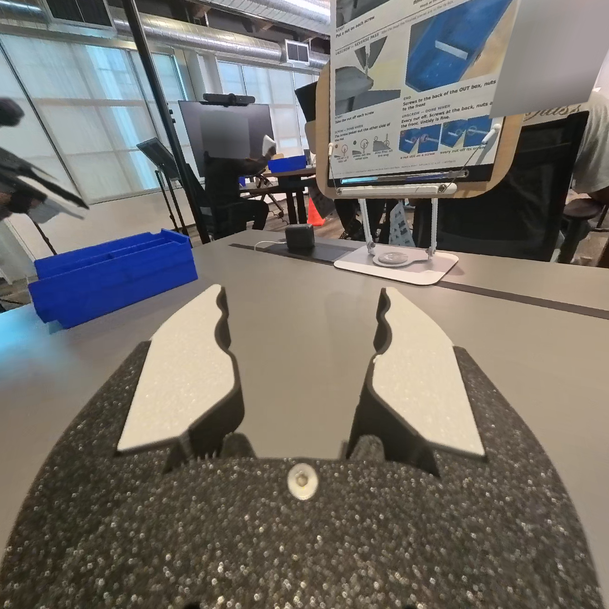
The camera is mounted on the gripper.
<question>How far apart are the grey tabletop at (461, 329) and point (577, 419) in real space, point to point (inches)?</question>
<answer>Estimated: 5.5 inches.</answer>
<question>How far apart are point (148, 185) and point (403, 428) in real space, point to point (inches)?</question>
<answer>Estimated: 225.8 inches.</answer>
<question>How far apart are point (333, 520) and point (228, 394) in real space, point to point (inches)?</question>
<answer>Estimated: 1.5 inches.</answer>
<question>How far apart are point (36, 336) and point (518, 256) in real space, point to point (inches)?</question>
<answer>Estimated: 55.8 inches.</answer>
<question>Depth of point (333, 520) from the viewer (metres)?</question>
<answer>Close to 0.044 metres.</answer>
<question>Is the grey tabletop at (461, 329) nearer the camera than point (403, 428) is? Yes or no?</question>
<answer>no</answer>
